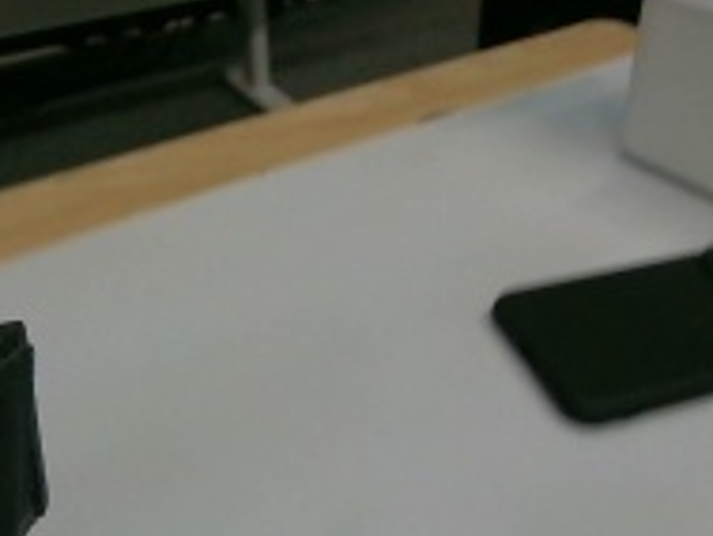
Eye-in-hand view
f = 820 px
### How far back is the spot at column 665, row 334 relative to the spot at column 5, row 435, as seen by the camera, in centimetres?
around 24.6 centimetres

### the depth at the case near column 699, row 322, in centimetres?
around 33.2 centimetres

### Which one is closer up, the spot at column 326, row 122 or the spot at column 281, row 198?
the spot at column 281, row 198

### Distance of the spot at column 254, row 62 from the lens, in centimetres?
around 189.4 centimetres

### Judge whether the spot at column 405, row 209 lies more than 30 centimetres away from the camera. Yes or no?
yes

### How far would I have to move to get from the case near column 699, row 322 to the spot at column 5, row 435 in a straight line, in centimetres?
around 30.7 centimetres

